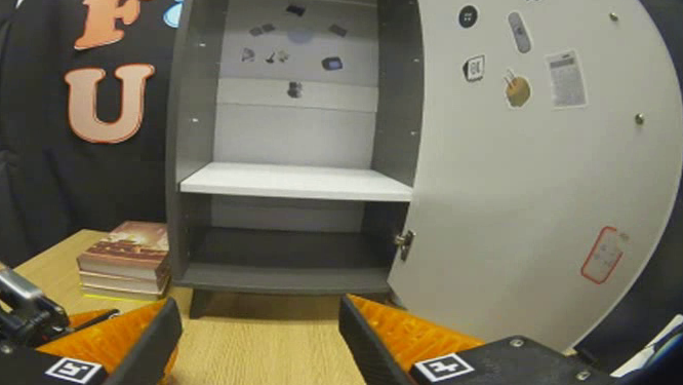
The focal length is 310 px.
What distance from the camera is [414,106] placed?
1.805ft

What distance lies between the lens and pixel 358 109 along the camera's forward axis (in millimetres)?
790

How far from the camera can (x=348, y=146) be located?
812 mm

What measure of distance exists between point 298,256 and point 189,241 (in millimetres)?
242

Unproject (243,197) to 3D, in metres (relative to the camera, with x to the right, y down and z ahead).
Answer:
(-0.254, 0.015, 0.786)

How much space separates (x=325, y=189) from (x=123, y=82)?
769mm

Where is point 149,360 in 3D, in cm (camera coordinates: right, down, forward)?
(-6.5, 7.3, 8.1)

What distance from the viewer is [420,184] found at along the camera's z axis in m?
0.50

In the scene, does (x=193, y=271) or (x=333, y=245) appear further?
(x=333, y=245)

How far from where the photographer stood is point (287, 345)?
48.8 centimetres

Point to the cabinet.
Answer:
(296, 182)

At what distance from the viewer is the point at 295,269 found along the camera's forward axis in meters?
0.61

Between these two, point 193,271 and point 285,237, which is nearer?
point 193,271

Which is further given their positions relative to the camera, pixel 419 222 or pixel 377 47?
pixel 377 47

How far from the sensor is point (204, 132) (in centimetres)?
60.2

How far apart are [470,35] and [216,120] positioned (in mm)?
626

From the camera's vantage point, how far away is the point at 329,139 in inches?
31.30

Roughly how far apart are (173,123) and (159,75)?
558 millimetres
